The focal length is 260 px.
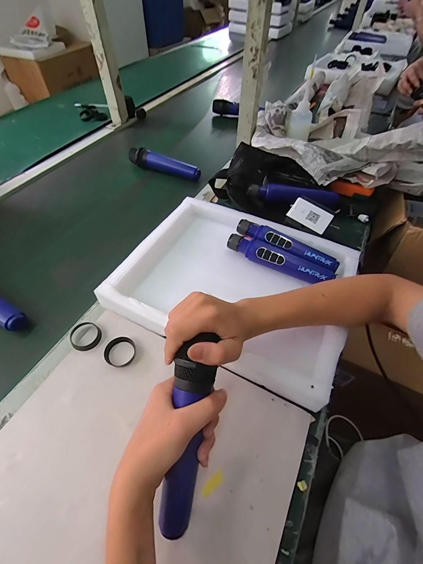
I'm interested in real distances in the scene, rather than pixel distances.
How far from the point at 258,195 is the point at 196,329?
1.317 feet

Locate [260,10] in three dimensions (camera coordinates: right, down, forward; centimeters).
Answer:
(10.3, -56.7, 54.9)

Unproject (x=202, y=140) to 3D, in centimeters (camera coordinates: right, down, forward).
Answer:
(-3.0, -50.1, 93.2)

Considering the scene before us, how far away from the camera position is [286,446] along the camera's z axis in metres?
0.326

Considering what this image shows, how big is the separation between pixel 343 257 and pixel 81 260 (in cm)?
53.6

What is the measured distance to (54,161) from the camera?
0.736 meters

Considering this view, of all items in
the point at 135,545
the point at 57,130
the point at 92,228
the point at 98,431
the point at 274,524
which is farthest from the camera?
the point at 57,130

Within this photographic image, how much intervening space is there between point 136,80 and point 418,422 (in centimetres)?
232.5

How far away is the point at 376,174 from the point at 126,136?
2.428 feet

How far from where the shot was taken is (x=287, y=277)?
45.6cm

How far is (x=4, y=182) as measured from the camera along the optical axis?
2.172 ft

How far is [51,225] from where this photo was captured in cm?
57.9

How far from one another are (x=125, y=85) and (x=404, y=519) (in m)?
2.388

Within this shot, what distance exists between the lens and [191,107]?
0.988 meters

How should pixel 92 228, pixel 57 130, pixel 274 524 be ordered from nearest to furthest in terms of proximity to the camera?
pixel 274 524 → pixel 92 228 → pixel 57 130

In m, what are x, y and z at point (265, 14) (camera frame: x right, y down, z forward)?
(0.114, -0.565, 0.555)

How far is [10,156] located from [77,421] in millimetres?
783

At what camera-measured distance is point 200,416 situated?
0.248m

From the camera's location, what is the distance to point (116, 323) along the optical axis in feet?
1.353

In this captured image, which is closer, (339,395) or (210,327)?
(210,327)

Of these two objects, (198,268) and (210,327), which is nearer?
(210,327)

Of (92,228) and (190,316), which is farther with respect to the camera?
(92,228)

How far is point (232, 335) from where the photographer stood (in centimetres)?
28.2
